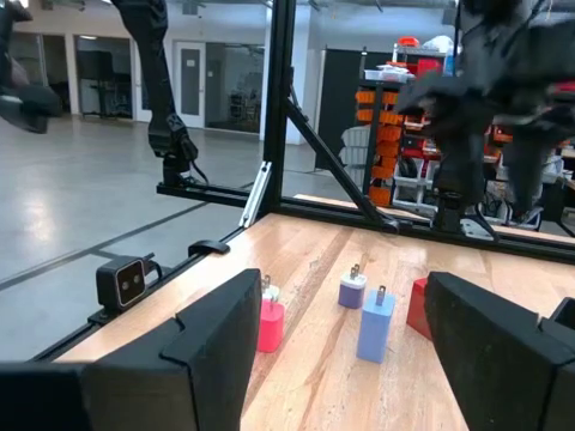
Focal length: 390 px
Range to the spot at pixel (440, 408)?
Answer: 330 mm.
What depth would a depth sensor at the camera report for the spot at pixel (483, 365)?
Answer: 75 mm.
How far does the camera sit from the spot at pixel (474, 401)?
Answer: 79 mm.
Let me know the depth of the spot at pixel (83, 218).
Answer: 2755 mm.
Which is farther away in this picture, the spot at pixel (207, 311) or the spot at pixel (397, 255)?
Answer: The spot at pixel (397, 255).
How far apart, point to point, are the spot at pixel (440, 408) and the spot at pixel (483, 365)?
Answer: 304 mm.
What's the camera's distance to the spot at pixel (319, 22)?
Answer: 4298 mm.
